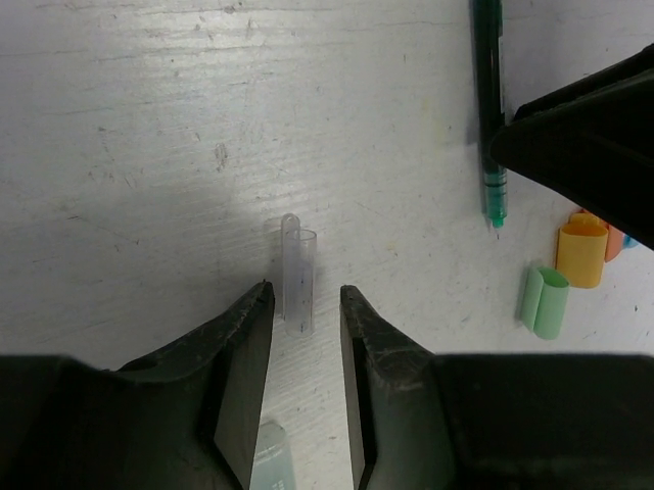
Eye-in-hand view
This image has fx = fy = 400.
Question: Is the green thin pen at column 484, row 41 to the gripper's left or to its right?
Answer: Right

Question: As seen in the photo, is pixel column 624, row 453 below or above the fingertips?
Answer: Below

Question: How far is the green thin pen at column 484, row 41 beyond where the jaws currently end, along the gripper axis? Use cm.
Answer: Approximately 8.1 centimeters

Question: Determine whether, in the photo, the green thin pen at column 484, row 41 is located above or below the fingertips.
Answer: Above

